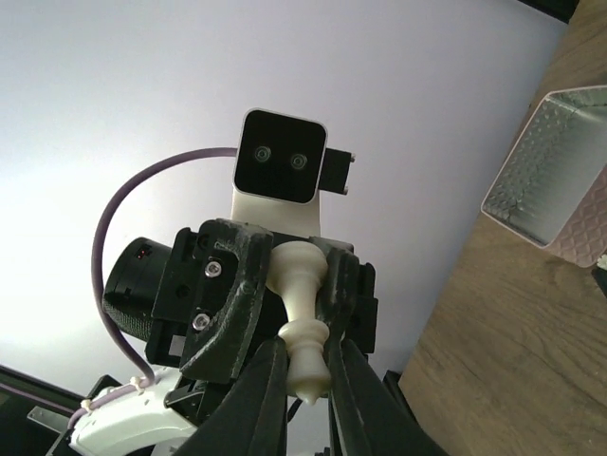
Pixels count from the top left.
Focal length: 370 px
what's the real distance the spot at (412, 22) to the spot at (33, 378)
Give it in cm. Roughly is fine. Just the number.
97
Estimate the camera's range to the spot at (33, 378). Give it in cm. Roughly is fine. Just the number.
71
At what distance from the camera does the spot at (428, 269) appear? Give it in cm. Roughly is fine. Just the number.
70
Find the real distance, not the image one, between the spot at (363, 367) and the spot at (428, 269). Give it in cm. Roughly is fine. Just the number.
66
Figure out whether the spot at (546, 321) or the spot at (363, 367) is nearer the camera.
spot at (363, 367)
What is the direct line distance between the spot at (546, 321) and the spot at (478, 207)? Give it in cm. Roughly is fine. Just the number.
34
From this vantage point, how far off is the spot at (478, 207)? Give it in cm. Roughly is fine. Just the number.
69
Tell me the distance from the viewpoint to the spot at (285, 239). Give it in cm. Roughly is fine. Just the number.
17
